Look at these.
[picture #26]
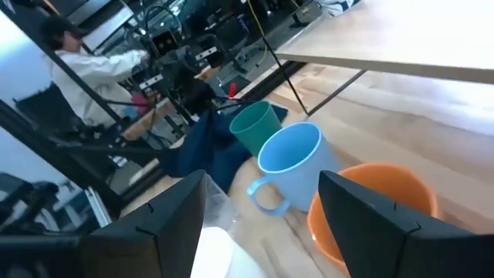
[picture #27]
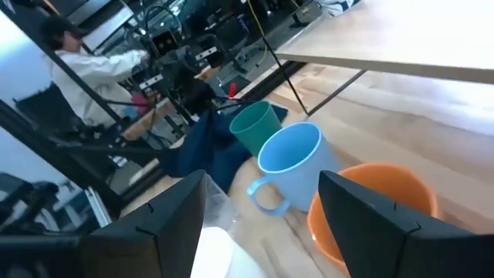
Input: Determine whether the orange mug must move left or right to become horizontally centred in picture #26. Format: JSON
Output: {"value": "left"}
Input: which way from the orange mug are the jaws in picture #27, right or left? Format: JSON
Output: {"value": "left"}
